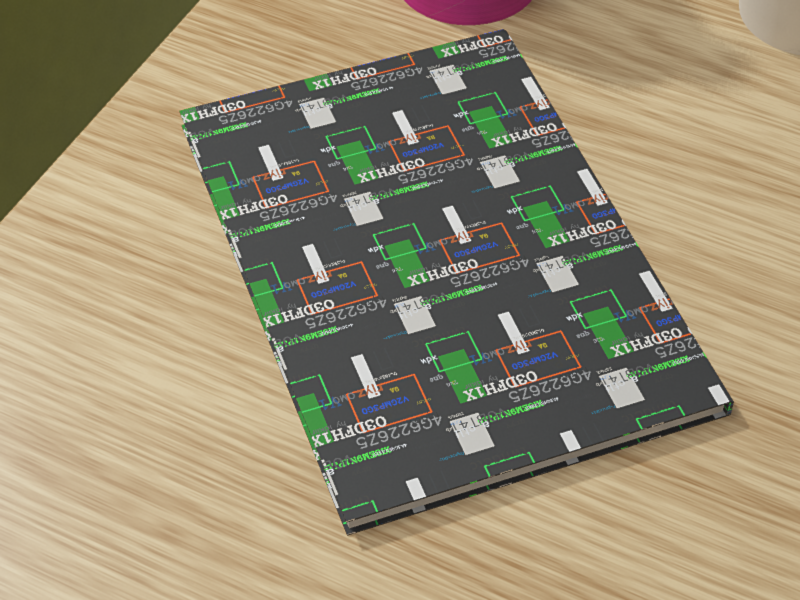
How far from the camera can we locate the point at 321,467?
601 millimetres

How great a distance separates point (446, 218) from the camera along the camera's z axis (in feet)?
2.188

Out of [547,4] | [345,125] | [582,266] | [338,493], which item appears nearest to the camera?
[338,493]

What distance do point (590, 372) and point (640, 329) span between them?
0.028m

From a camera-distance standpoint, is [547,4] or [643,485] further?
[547,4]

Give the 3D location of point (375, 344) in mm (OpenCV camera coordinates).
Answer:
(-9, 16, 627)

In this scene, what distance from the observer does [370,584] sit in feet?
1.877

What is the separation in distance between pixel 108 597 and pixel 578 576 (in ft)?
0.518

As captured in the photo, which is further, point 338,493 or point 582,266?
point 582,266

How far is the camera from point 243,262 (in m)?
0.653

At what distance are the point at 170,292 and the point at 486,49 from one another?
0.590ft

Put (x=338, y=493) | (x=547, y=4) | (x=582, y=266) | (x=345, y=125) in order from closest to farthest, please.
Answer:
1. (x=338, y=493)
2. (x=582, y=266)
3. (x=345, y=125)
4. (x=547, y=4)

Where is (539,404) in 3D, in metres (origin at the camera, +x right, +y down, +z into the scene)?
(0.050, 0.037, 0.608)

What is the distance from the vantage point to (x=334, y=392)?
61.2 centimetres

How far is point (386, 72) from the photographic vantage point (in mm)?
721

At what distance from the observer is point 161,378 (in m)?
0.629

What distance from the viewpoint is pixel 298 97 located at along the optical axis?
71.2 centimetres

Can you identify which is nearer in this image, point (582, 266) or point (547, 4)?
point (582, 266)

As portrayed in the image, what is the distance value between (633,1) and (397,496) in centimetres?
29.0

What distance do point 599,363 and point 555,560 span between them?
0.080 metres

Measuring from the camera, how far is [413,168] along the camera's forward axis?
0.685 m

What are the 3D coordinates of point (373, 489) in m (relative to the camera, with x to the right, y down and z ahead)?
(-0.009, 0.065, 0.585)

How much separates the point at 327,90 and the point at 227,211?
0.079 metres
